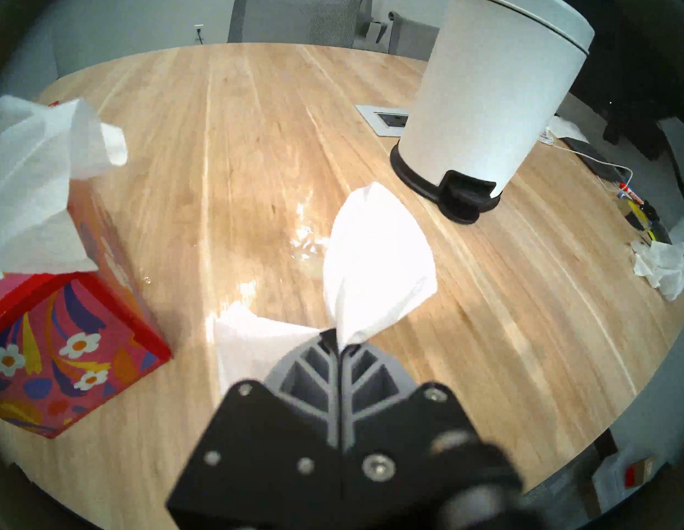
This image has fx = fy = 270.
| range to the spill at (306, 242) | 27 cm |
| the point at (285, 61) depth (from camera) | 61 cm |
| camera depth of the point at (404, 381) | 8 cm |
